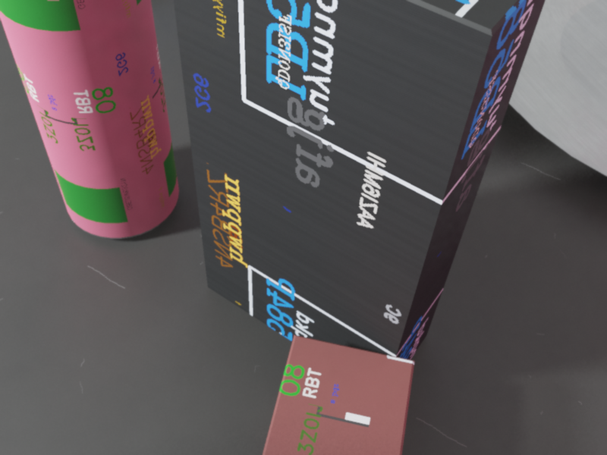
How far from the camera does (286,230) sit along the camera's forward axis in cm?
24.1

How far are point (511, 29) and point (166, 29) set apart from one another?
1.014ft

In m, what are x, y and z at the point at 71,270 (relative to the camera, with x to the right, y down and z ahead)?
(-0.104, 0.019, 0.315)

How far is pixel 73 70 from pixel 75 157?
46 millimetres

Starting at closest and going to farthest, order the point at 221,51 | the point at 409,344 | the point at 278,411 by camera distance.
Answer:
the point at 221,51
the point at 278,411
the point at 409,344

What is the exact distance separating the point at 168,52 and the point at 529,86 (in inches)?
8.15

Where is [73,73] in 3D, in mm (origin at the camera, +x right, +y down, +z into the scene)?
(-81, -54, 247)

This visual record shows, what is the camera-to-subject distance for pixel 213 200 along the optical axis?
0.258 m

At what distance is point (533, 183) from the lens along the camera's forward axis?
0.359 m

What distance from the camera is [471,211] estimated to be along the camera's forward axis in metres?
0.346

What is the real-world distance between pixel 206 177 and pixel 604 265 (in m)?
0.196

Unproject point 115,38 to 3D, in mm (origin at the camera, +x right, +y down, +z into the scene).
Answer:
(-65, -66, 243)

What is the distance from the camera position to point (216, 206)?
259 mm

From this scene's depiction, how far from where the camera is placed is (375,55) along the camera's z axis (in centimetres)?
16.7

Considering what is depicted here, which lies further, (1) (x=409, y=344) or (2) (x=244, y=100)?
(1) (x=409, y=344)

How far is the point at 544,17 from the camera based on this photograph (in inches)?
17.20

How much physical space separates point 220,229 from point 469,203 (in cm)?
9.6

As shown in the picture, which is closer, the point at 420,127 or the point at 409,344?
the point at 420,127

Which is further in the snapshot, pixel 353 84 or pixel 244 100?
pixel 244 100

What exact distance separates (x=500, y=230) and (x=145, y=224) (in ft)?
0.553

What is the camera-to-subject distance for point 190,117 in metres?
0.231

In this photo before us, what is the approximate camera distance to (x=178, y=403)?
277mm

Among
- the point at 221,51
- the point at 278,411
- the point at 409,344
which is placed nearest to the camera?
the point at 221,51
